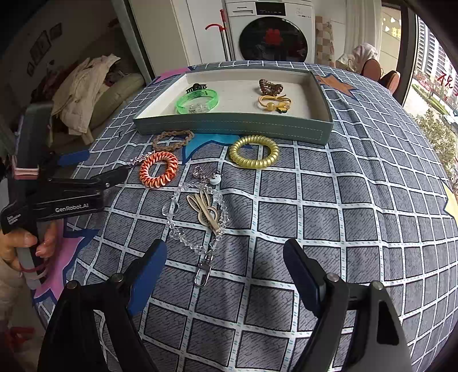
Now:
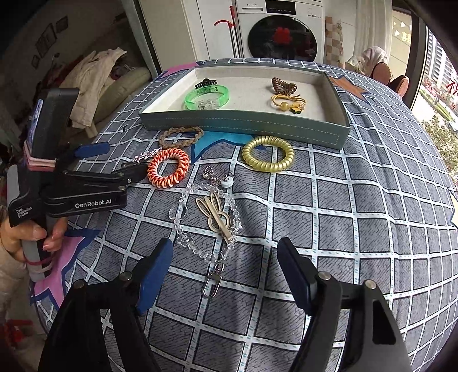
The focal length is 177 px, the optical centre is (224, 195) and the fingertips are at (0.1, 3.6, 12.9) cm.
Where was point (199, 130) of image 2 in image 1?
[190, 133]
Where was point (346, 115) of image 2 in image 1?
[330, 111]
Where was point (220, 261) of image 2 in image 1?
[209, 252]
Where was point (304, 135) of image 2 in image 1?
[289, 133]
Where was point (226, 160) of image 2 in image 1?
[215, 159]
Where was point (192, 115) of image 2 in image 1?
[183, 119]
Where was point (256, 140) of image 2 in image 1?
[242, 139]
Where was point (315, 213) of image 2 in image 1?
[299, 205]
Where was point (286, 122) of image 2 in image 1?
[272, 121]
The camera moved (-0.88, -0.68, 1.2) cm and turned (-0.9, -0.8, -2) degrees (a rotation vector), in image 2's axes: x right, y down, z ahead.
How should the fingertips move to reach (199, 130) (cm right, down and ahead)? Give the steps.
In image 1: (190, 133)
Lens distortion: small
Corrected for the turn = (190, 133) rotated by (0.9, 0.8, 2) degrees = (195, 129)
Disparity in x = 195 - 199 = -4 px, too small to triangulate
Estimated depth ≈ 21.6 cm
Right of the camera ≈ -3.2 cm
Down from the camera ≈ -8.4 cm
From the fingertips = (right, down, depth) - fingertips = (-3.2, -8.4, 21.6) - (0.1, 3.6, 12.9) = (-3.3, -12.0, 8.7) cm
Would the fingertips close on that exact spot? no
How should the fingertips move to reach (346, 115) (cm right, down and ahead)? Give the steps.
In image 1: (330, 111)
Lens distortion: too large to triangulate
Estimated depth ≈ 16.2 cm
Right of the camera ≈ 15.0 cm
Down from the camera ≈ -9.9 cm
From the fingertips = (right, down, depth) - fingertips = (15.0, -9.9, 16.2) - (0.1, 3.6, 12.9) = (14.9, -13.5, 3.3) cm
Would the fingertips close on that exact spot? no
